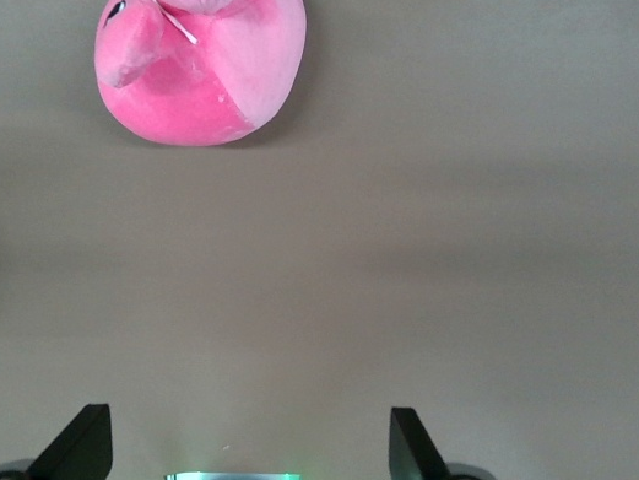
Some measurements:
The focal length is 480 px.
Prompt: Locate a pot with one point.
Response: Not visible

